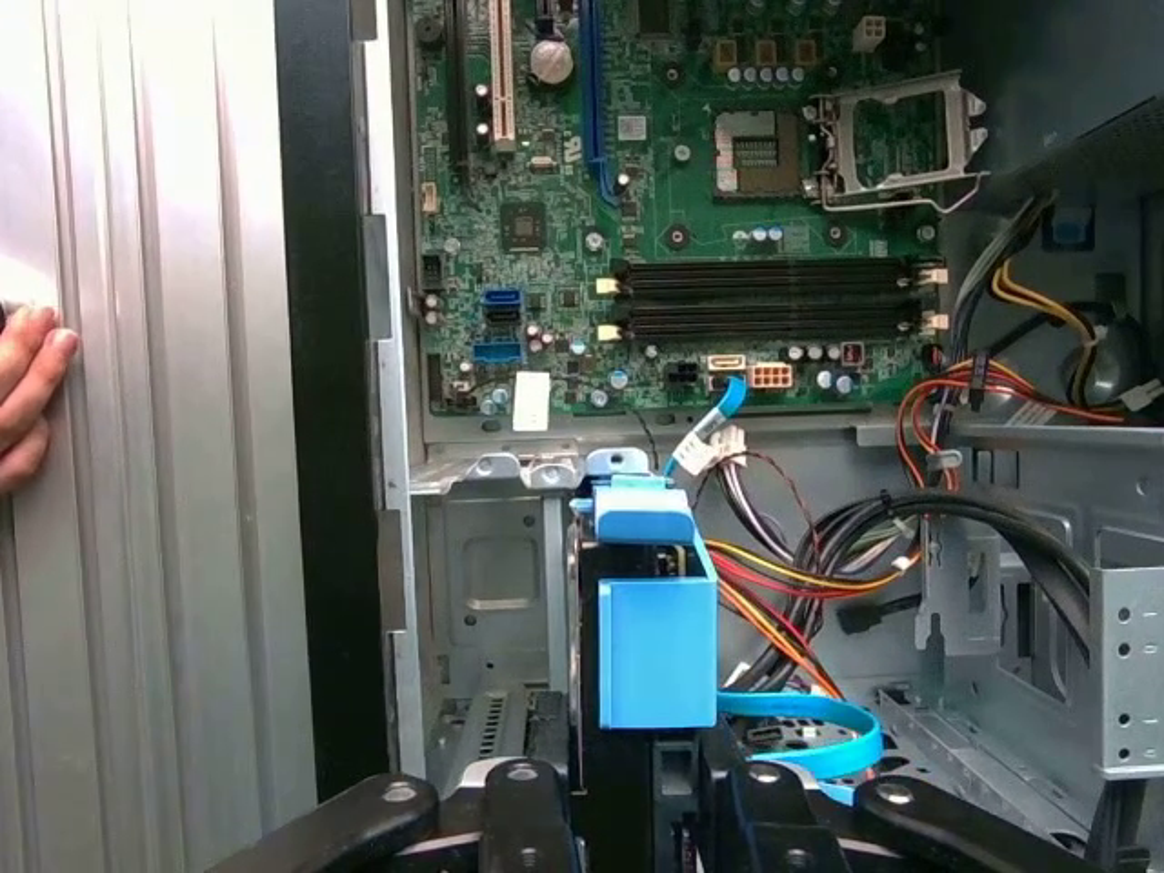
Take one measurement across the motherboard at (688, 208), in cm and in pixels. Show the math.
Real size ≈ 24.0 cm
Opposite edges: (419, 208), (937, 208)
Apparent size = 937 - 419 = 518 px
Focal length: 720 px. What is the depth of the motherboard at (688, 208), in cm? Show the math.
Depth = focal length * real size / apparent size = 720 * 24.0 / 518 = 33.4 cm
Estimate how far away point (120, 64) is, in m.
0.342
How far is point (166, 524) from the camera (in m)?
0.353
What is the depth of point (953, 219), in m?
0.348
